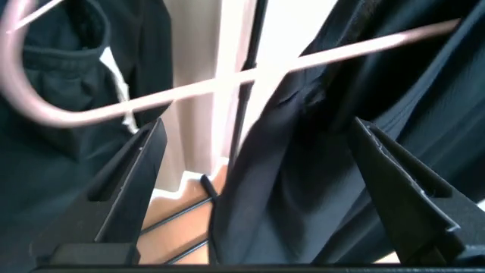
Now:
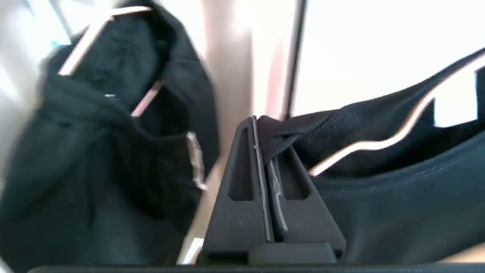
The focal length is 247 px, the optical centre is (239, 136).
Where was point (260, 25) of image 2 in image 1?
out of view
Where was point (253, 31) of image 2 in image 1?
out of view
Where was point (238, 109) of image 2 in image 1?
[203, 53]
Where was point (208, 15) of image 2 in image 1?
out of view
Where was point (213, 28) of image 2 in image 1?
out of view
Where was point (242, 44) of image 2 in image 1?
out of view
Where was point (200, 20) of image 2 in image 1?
out of view
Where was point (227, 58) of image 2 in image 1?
out of view
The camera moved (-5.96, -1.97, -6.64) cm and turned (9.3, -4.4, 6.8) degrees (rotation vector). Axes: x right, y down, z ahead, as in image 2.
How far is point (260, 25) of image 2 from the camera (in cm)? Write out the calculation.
Match in image 1: out of view, so can't triangulate
Depth by eye ≈ 60.5 cm
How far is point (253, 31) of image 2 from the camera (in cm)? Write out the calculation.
Match in image 1: out of view, so can't triangulate
Depth by eye ≈ 60.9 cm
